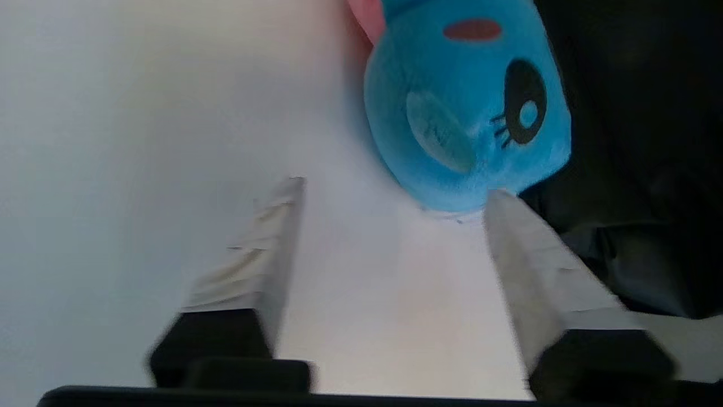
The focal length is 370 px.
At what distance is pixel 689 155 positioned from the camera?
0.810 ft

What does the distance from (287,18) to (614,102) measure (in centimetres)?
22.9

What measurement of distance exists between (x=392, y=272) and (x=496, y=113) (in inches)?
3.95

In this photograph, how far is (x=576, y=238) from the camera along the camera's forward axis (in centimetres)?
26.0

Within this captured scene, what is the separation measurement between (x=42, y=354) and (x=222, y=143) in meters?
0.093

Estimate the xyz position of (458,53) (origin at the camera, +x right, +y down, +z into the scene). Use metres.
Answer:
(0.041, -0.066, 0.156)

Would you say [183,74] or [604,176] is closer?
[183,74]

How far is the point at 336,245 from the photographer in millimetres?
186

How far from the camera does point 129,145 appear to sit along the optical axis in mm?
132

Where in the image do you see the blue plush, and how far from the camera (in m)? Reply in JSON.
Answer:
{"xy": [469, 113], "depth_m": 0.156}

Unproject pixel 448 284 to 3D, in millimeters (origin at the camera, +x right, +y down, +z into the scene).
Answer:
(56, 49, 239)

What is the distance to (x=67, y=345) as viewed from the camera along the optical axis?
0.110m

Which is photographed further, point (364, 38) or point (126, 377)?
point (364, 38)

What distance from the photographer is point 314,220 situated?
180mm

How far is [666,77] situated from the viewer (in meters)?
0.250

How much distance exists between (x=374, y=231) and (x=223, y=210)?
0.084 meters

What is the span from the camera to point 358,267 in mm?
191
